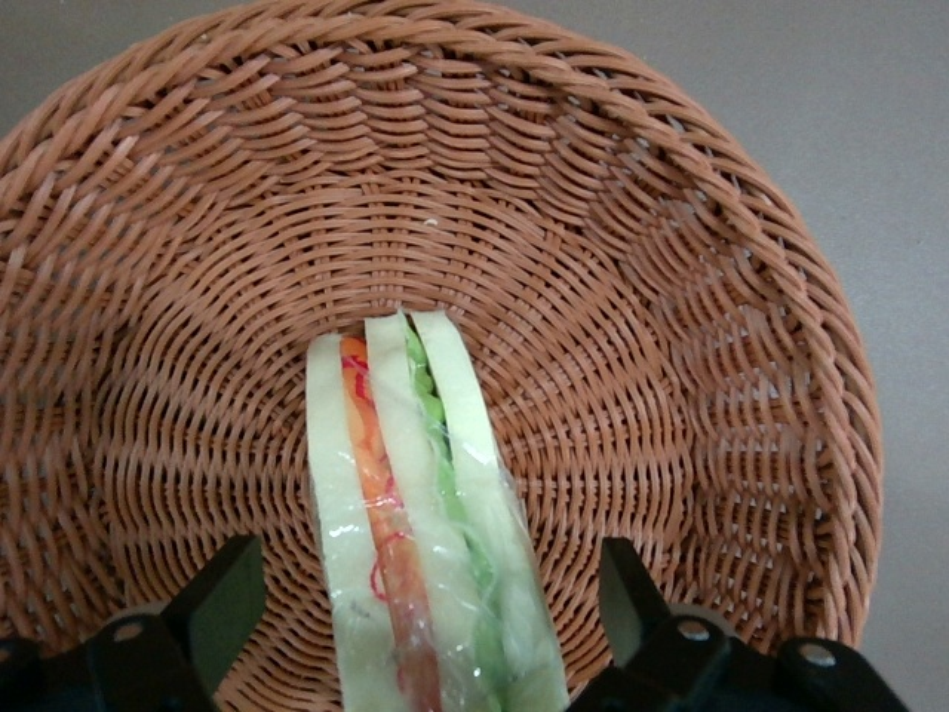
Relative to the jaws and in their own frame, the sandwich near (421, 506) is 3 millimeters left, 18 millimeters up and 12 millimeters back.
